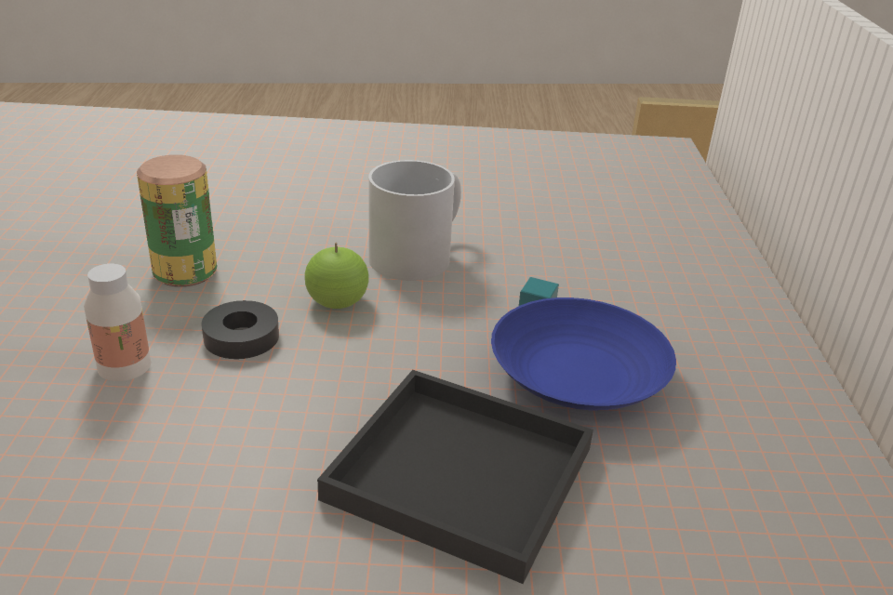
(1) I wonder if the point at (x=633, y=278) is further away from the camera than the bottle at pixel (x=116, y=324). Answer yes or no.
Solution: Yes.
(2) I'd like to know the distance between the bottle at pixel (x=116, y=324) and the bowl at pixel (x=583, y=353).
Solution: 41.9 cm.
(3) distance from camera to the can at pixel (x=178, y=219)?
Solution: 83.5 cm.
